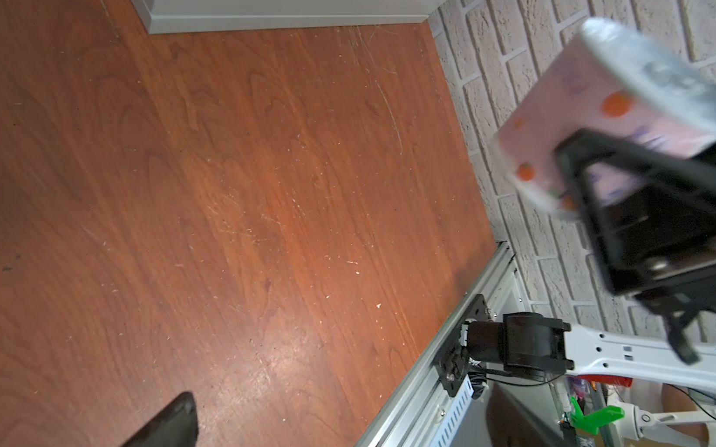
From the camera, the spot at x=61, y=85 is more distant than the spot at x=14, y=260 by 0.03 m.
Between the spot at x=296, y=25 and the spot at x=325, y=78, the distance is 0.07 m.
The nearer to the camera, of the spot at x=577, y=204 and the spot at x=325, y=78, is the spot at x=577, y=204.
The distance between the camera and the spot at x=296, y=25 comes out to 0.37 m.
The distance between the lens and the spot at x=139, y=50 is 0.25 m.
